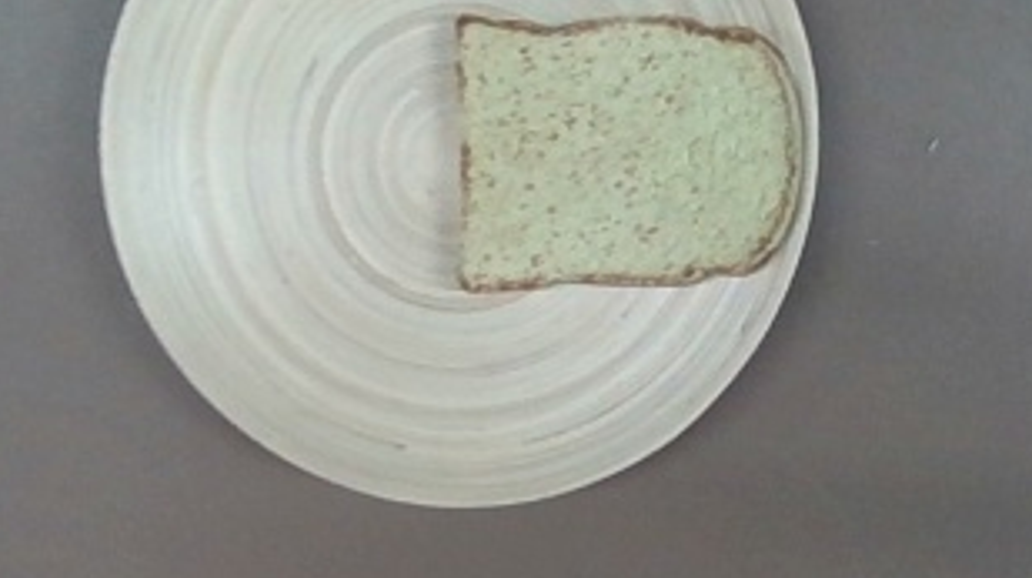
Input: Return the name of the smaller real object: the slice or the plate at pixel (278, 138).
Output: The slice.
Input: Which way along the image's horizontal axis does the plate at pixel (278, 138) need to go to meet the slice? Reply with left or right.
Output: Right.
